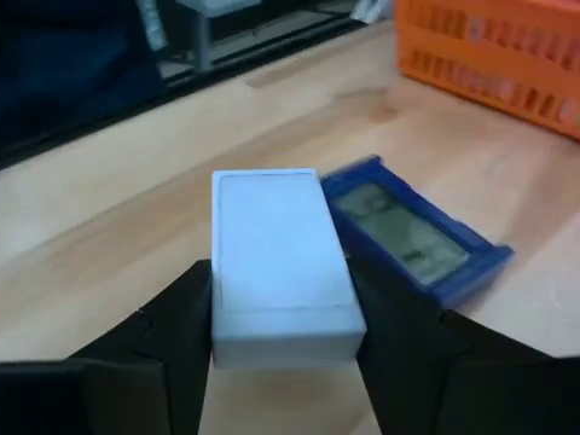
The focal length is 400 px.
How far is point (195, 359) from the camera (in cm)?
7.9
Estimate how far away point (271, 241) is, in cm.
10.3
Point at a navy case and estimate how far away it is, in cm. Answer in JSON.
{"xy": [471, 278], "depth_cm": 11.4}
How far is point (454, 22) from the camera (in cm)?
19.0
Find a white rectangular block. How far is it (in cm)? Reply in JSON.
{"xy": [289, 322], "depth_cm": 8.5}
